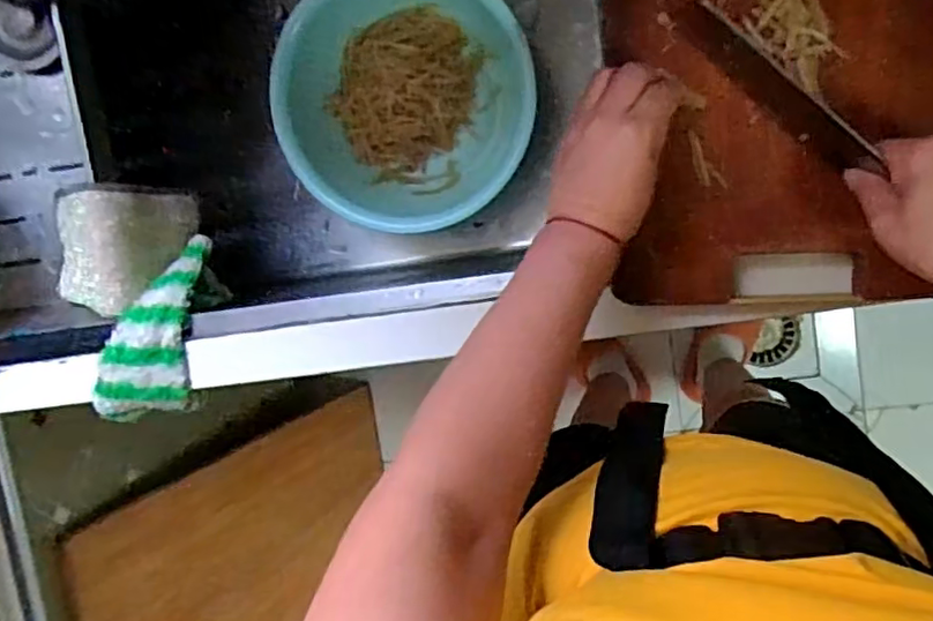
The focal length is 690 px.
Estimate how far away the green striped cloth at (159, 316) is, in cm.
56.9
